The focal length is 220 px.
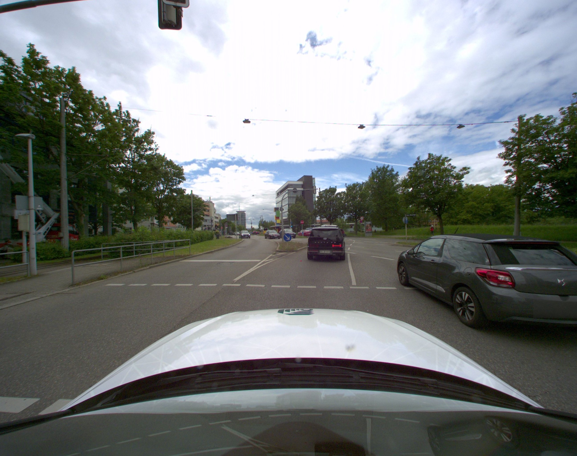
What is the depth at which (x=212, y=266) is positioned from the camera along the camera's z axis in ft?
31.3

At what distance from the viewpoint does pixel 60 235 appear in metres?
14.3

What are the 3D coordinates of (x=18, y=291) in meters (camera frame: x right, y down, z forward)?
(-7.79, 1.82, 6.13)

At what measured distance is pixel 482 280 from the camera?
10.4 ft

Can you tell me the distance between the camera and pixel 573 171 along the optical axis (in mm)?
13606

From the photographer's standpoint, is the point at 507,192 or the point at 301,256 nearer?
the point at 301,256

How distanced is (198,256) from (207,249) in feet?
11.4

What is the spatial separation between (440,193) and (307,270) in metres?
23.1

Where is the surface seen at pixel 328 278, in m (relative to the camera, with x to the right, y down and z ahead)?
(1.15, 1.64, 6.92)

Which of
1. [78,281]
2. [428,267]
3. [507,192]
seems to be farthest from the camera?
[507,192]

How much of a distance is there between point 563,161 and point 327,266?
75.6ft

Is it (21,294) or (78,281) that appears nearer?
(21,294)

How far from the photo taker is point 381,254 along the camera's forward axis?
46.9 feet

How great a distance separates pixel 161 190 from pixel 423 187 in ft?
124

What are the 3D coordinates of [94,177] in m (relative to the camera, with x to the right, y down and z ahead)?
(-15.54, -3.77, 16.91)

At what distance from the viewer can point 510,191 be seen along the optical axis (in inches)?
716

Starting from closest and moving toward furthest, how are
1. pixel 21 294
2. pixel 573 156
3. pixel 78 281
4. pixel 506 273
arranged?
pixel 506 273
pixel 21 294
pixel 78 281
pixel 573 156

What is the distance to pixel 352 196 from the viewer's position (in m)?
36.3

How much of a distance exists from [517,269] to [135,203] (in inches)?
1164

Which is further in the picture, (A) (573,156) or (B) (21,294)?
(A) (573,156)

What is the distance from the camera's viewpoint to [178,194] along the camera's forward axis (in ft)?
107

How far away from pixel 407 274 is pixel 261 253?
34.6ft

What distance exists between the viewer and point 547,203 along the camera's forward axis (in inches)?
645
